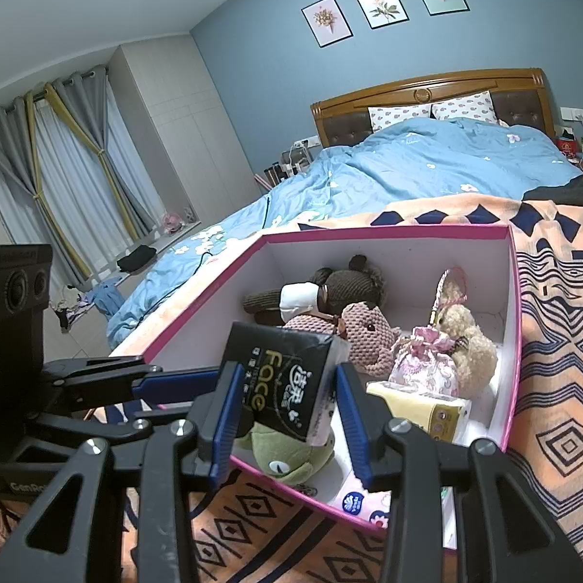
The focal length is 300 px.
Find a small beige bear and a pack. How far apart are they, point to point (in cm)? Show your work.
Small beige bear: at (468, 342), depth ≈ 19.1 cm
Pack: at (284, 376), depth ≈ 12.4 cm
Offset across the image ≈ 13.6 cm
Depth offset = 19.1 − 12.4 = 6.7 cm
Distance = √(offset across the image² + depth offset²) = √(13.6² + 6.7²) = 15.2 cm
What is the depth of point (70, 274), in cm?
191.9
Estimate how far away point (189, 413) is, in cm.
8.6
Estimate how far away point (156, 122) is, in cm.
200.7
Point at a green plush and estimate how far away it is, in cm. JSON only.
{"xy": [289, 453], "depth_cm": 18.7}
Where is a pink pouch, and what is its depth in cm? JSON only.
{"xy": [424, 366], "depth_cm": 20.5}
